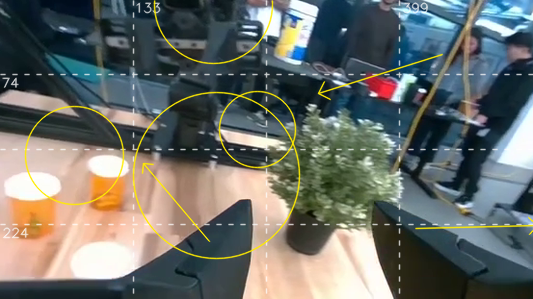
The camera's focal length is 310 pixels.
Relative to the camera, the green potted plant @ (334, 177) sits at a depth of 39.2 cm.
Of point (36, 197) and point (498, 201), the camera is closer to point (36, 197).
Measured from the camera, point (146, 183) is 53.1 cm away.
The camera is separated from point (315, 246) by 46.9 cm.
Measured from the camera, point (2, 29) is 50.5 cm away.
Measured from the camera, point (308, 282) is 43.0 cm away.
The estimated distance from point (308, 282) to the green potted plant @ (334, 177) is 15.8 cm.
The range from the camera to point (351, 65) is 259.4 cm.
